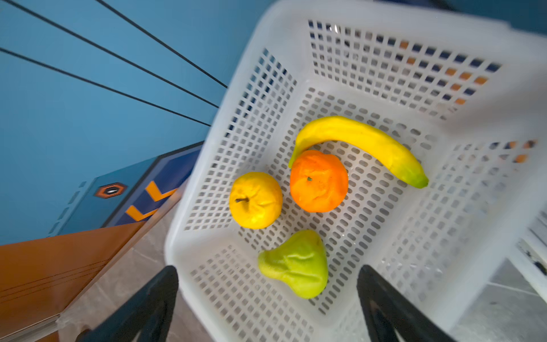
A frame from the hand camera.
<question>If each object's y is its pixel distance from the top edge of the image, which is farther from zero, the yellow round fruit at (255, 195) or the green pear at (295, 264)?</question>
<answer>the green pear</answer>
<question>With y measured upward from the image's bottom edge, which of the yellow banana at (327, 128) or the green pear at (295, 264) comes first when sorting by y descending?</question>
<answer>the yellow banana</answer>
